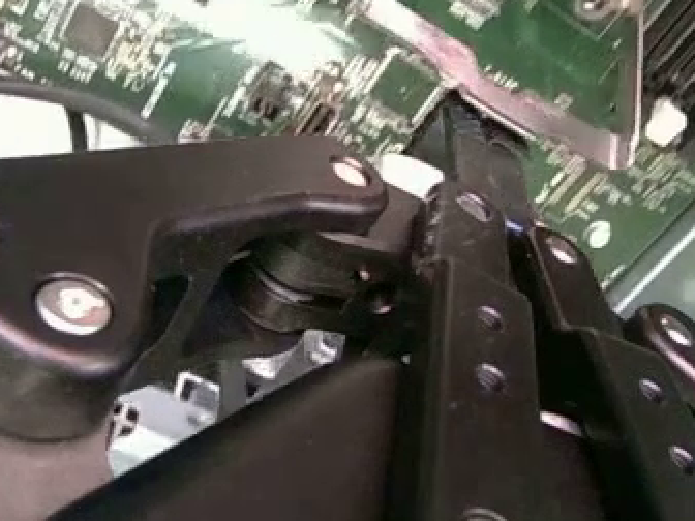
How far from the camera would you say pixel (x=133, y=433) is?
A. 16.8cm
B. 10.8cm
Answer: A.
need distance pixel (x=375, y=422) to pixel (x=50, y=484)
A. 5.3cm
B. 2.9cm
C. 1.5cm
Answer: B.
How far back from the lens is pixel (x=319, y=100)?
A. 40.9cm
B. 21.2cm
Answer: B.
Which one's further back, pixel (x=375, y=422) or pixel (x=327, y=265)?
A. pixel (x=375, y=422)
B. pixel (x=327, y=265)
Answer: B.
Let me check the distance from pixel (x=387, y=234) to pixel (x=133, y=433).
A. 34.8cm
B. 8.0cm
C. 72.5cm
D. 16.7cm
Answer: B.
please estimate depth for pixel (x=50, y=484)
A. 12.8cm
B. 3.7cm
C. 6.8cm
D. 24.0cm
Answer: C.
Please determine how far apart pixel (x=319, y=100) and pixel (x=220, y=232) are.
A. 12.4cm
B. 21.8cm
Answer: A.
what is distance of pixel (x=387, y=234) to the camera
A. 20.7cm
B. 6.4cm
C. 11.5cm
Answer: C.
